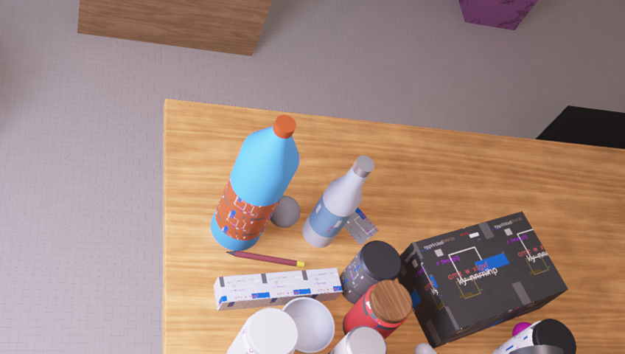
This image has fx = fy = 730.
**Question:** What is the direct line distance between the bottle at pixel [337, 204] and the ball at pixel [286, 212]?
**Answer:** 0.4 feet

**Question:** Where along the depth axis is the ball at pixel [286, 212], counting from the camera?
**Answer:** 4.1 feet

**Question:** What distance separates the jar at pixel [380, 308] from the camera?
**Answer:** 3.6 feet

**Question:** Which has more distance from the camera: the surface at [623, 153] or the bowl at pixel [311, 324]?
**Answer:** the surface at [623, 153]

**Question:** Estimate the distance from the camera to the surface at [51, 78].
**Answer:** 7.9 feet

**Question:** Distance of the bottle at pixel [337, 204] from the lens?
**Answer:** 3.8 feet

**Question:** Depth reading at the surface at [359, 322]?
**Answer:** 3.8 feet

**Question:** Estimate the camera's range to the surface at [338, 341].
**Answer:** 3.9 feet

